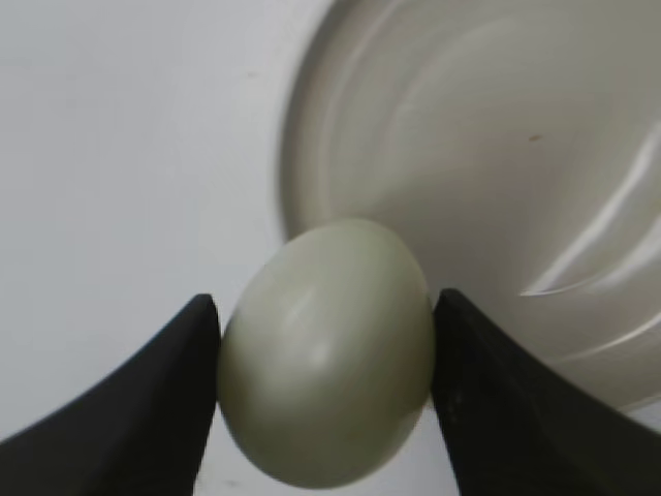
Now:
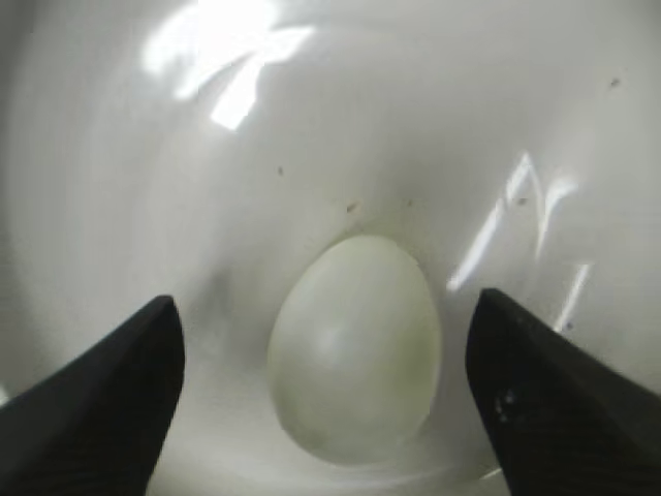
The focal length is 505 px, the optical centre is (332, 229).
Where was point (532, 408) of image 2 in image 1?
on the gripper
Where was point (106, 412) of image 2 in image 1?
on the gripper
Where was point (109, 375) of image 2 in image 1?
on the gripper
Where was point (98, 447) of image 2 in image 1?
on the gripper
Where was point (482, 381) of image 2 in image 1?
on the gripper
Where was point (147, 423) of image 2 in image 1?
on the gripper
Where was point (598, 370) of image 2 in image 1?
on the gripper
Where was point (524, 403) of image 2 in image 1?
on the gripper
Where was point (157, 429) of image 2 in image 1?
on the gripper
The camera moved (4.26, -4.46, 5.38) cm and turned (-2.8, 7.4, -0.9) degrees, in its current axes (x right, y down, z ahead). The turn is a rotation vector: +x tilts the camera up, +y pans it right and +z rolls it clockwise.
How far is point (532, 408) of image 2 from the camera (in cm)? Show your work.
Same point in image 1: it moves with the camera, so can't triangulate
Estimated depth: about 9.2 cm
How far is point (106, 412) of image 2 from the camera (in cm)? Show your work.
Same point in image 1: it moves with the camera, so can't triangulate
Estimated depth: about 8.1 cm
